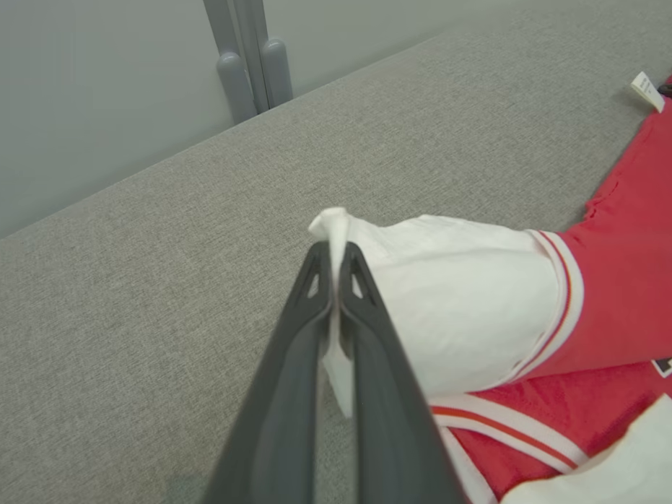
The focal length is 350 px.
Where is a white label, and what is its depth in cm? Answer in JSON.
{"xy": [643, 87], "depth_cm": 27.6}
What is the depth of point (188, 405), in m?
0.18
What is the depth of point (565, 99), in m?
0.28
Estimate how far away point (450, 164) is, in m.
0.25
